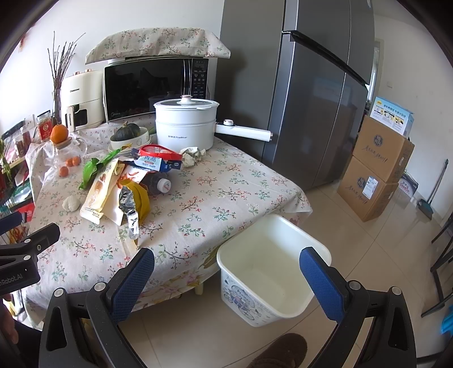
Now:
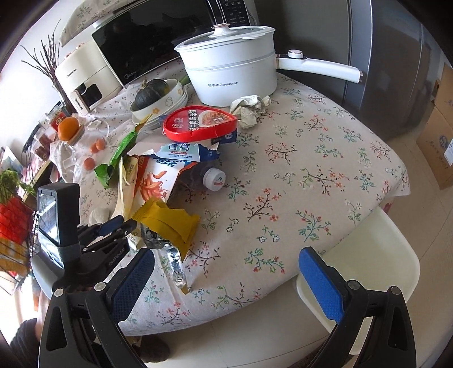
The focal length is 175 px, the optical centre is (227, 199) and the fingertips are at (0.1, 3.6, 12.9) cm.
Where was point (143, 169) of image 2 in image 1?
[122, 170]
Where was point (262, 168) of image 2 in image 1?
[193, 187]
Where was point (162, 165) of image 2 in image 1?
[136, 169]
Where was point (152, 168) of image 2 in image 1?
[129, 170]
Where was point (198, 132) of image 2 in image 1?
[161, 154]
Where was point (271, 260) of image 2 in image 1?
[195, 229]
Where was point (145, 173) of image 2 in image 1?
[123, 173]
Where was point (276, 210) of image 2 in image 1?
[200, 206]
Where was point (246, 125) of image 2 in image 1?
[187, 165]
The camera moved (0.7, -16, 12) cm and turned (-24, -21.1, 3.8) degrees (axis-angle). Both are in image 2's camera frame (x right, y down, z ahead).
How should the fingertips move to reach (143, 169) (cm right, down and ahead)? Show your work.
Same point in image 1: (122, 170)
Lens distortion: significant, but it mostly cancels in the depth
Corrected for the turn = (122, 170) rotated by (24, 21.1, -3.8) degrees = (184, 100)
Disparity in y = 100 - 169 = -69 px
Pixels from centre = 100 - 199 = -99 px
Depth = (focal length × move down - pixels from centre × move ahead) / disparity = (175 × (-16) - (-99) × 12) / (-69) = (-2800 - (-1188)) / (-69) = -1612 / (-69) = 23.4 cm
Right of the camera ≈ -12.5 cm
Down from the camera ≈ -4.3 cm
Offset = (right, down, depth) - fingertips = (-12.5, -4.3, 23.4) - (0.1, 3.6, 12.9) = (-12.6, -7.9, 10.5) cm
Would the fingertips close on that exact spot? no
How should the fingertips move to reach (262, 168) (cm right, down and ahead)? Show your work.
Same point in image 1: (193, 187)
Lens distortion: small
Corrected for the turn = (193, 187) rotated by (24, 21.1, -3.8) degrees = (255, 106)
Disparity in y = 106 - 168 = -62 px
Pixels from centre = 106 - 199 = -93 px
Depth = (focal length × move down - pixels from centre × move ahead) / disparity = (175 × (-16) - (-93) × 12) / (-62) = (-2800 - (-1116)) / (-62) = -1684 / (-62) = 27.2 cm
Right of the camera ≈ 5.6 cm
Down from the camera ≈ -4.9 cm
Offset = (right, down, depth) - fingertips = (5.6, -4.9, 27.2) - (0.1, 3.6, 12.9) = (5.5, -8.5, 14.3) cm
Would the fingertips close on that exact spot? no
